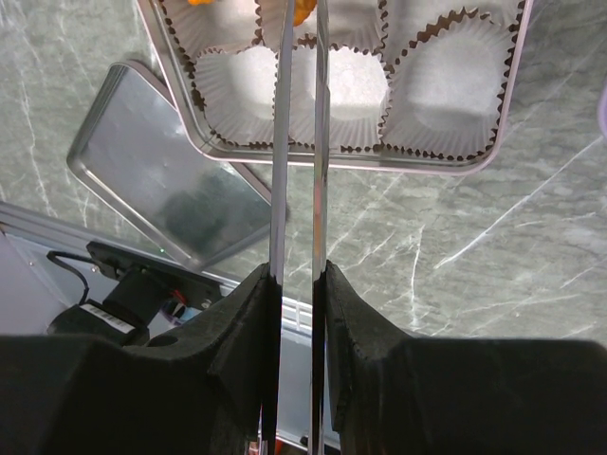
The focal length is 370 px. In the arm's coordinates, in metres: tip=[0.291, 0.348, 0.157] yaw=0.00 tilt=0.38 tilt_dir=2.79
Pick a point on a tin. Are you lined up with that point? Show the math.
Tin: pixel (341, 163)
Spot straight below the gripper: (363, 148)
Offset right in the image ≈ -0.009 m
Offset up in the image ≈ -0.006 m
Image right, in the arm's axes = (cos(yaw), sin(yaw)) = (cos(0.00), sin(0.00)) = (1.000, 0.000)
Image up, in the arm's axes = (-sin(yaw), cos(yaw)) = (0.000, 1.000)
Move = offset right × image right + offset up × image up = -0.009 × (1.000, 0.000) + (-0.006) × (0.000, 1.000) = (-0.009, -0.006) m
Target = tip + move = (0.291, 0.348) + (-0.009, -0.006) = (0.282, 0.342) m
Length of the move = √((-0.009)² + (-0.006)²) = 0.011 m
Lined up (within 0.02 m)? 0.011 < 0.02, so yes
